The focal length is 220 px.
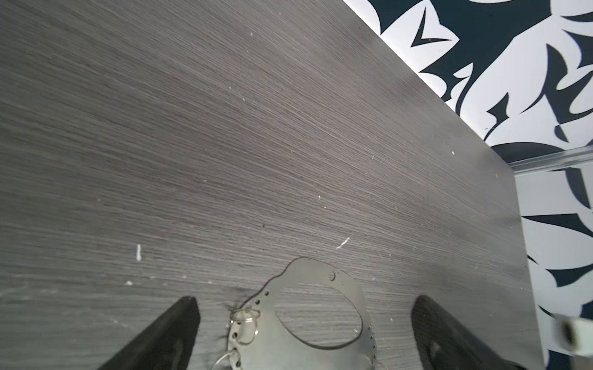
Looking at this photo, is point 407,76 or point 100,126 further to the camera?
point 407,76

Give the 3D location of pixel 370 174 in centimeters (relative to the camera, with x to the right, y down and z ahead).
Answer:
(10.0, -1.3, 29.9)

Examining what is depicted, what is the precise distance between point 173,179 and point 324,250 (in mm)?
155

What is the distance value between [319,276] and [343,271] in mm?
33

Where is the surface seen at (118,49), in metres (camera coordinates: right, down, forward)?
(-0.133, -0.094, 0.170)

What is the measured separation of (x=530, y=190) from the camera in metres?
0.68

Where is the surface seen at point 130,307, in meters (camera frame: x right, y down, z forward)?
(-0.106, 0.073, 0.148)

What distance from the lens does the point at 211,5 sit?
8.57 inches

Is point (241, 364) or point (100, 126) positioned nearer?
point (100, 126)

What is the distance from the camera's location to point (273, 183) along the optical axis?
22.0 centimetres

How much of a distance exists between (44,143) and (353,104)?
0.30 metres

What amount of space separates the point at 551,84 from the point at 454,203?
322 mm

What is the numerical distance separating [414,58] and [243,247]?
0.47m

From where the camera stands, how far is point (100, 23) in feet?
0.55

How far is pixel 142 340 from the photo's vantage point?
0.07 meters

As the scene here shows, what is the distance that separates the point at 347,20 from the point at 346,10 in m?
0.02

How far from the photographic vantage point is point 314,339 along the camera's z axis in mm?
213

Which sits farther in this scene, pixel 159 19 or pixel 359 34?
pixel 359 34

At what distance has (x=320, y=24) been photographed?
30.1cm

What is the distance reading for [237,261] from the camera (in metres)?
0.19

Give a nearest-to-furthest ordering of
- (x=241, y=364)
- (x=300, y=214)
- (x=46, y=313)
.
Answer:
(x=46, y=313), (x=241, y=364), (x=300, y=214)

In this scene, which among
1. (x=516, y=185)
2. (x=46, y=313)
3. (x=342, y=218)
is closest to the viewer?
(x=46, y=313)

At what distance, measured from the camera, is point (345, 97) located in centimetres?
30.1
